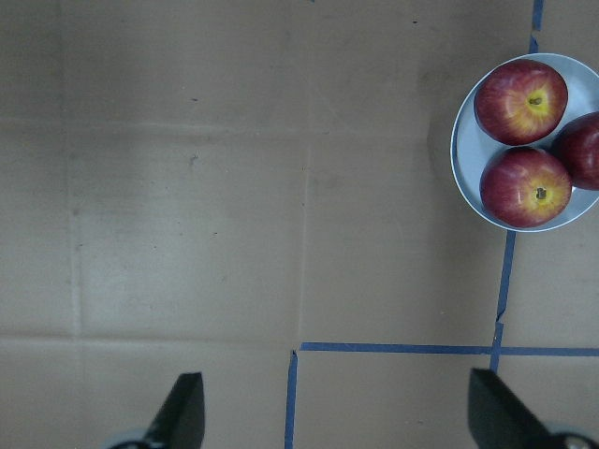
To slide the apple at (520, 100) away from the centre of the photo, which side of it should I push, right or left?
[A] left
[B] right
[A]

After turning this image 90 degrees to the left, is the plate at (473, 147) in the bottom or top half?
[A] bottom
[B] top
[B]

